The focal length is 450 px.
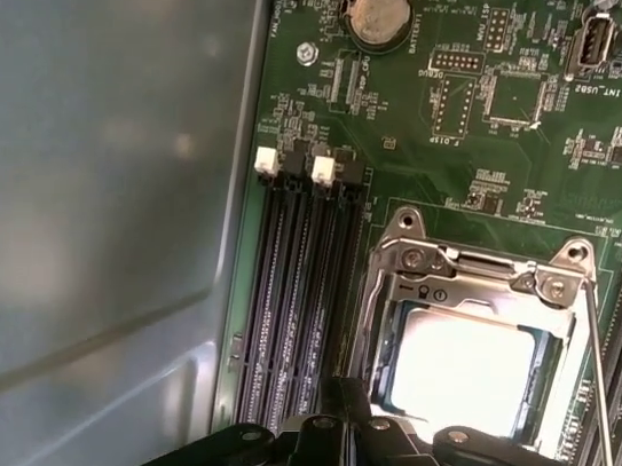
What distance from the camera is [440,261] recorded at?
15.4 cm

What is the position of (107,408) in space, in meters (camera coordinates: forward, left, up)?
(0.124, 0.057, -0.049)

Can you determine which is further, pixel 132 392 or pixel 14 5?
pixel 132 392

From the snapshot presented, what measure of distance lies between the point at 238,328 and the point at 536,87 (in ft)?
0.446

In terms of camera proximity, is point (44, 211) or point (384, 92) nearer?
point (44, 211)

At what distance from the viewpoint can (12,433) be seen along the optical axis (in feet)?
0.298

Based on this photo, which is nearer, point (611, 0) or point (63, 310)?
point (63, 310)

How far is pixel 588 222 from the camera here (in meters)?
0.146

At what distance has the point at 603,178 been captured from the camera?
14.4cm

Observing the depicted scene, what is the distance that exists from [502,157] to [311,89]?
0.070 m

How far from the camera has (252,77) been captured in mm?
167

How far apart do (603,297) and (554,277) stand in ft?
0.060

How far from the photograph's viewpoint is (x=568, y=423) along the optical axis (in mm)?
151

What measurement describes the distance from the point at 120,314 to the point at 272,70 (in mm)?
102

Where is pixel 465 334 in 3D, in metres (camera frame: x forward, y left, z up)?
(0.151, -0.052, -0.034)

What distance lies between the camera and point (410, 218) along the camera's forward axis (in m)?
0.162

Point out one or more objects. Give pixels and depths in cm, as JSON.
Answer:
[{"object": "cpu", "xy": [463, 360], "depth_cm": 15.2}, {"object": "green motherboard", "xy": [512, 145], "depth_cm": 15.0}, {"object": "thin metal lever", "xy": [596, 362], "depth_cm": 14.0}]

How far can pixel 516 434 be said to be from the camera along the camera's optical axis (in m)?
0.151
